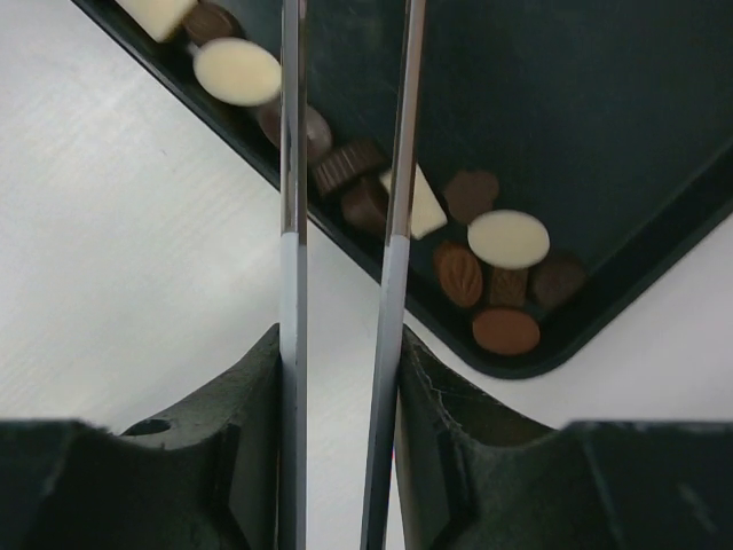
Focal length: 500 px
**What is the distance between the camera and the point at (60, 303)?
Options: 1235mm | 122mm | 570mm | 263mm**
263mm

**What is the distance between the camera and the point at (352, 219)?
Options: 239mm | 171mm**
239mm

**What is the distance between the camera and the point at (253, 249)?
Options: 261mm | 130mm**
261mm

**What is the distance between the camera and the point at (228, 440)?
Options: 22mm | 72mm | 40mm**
72mm

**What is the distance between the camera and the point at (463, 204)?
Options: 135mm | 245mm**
245mm

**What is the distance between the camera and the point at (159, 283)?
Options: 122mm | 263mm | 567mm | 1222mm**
263mm

